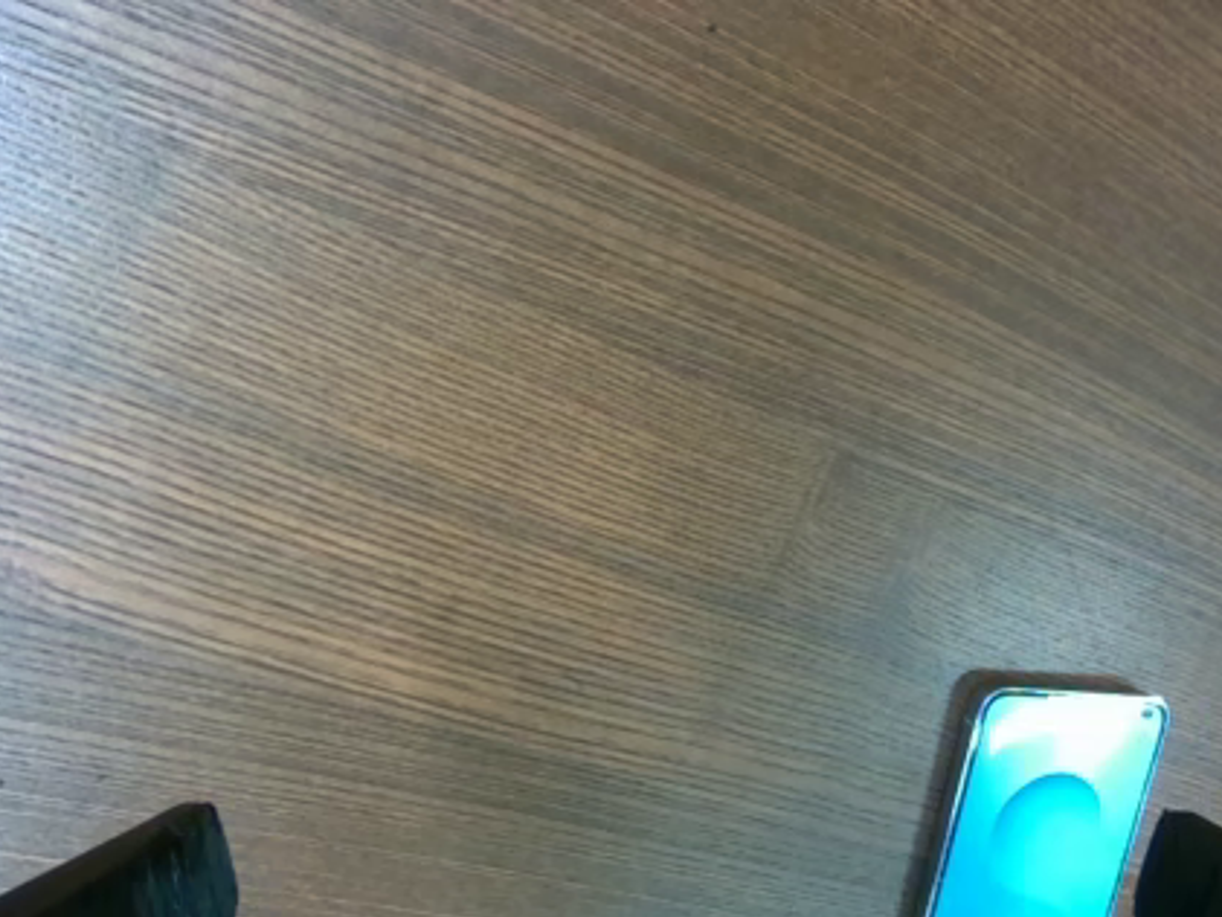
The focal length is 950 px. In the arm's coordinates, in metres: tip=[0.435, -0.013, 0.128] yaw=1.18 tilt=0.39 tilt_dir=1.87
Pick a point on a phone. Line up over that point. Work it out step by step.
Phone: at (1058, 764)
Going straight down, the gripper lands at: (517, 546)
Error right in the picture ~ 0.160 m
Error up in the picture ~ -0.077 m
Picture right, in the arm's axes = (cos(yaw), sin(yaw)) = (cos(1.18), sin(1.18)) = (0.381, 0.925)
Picture up, in the arm's axes = (-sin(yaw), cos(yaw)) = (-0.925, 0.381)
Move = error right * picture right + error up * picture up = 0.160 * (0.381, 0.925) + (-0.077) * (-0.925, 0.381) = (0.132, 0.119) m
Goal = tip + move = (0.435, -0.013) + (0.132, 0.119) = (0.567, 0.106) m
Distance to move = sqrt(0.132**2 + 0.119**2) = 0.178 m
Lined up already (within 0.02 m)? 0.178 >= 0.02, so no
